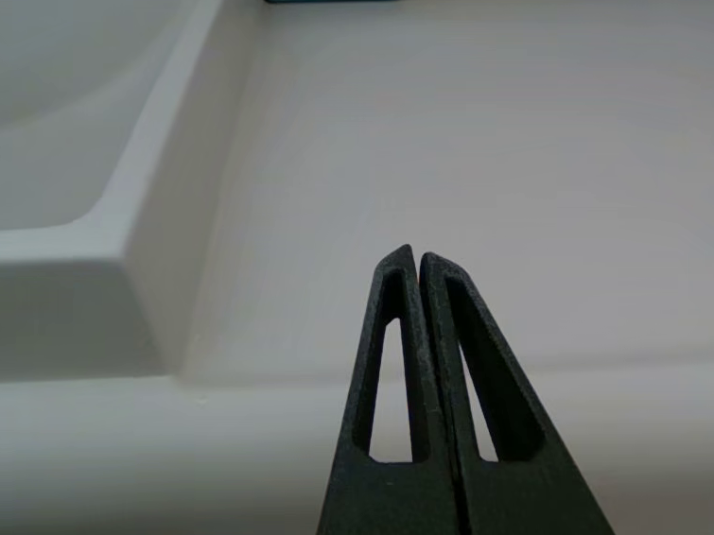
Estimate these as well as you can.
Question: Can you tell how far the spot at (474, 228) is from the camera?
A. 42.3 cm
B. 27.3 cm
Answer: B

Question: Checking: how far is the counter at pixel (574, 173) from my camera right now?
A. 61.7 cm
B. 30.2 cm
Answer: B

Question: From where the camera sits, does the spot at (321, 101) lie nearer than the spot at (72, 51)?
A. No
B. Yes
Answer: B

